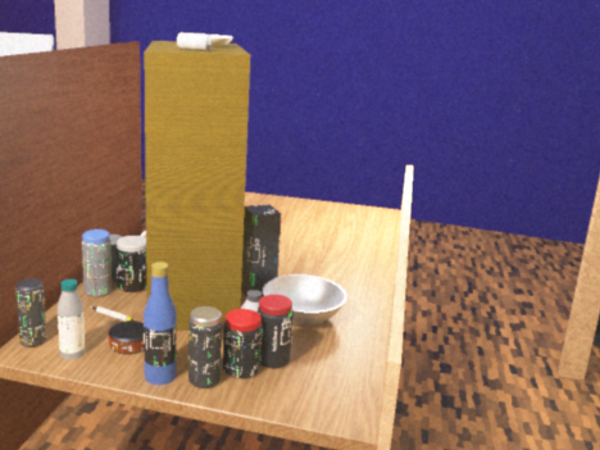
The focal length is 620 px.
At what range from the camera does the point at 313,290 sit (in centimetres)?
152.1

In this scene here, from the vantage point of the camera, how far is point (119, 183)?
7.375ft

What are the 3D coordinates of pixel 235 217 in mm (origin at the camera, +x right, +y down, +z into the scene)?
(-136, -16, 1285)

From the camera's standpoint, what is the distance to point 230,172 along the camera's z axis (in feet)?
4.10

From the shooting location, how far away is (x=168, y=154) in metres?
1.21

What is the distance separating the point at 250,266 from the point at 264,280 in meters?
0.05

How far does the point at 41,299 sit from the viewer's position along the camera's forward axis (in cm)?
122.1

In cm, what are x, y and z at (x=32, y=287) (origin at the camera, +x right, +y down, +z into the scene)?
(-53.3, 12.6, 119.8)

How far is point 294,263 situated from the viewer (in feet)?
5.74

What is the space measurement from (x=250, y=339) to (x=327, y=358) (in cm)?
20.4

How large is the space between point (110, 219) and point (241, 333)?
1218 millimetres

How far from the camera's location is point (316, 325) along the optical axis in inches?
56.18

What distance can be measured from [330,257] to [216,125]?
0.71 metres

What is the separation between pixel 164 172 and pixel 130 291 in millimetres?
409

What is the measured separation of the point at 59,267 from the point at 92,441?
1.779 ft

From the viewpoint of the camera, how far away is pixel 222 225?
50.60 inches

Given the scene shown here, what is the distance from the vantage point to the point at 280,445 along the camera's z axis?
1.94 meters

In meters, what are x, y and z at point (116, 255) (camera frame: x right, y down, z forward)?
(-0.451, 0.076, 1.488)
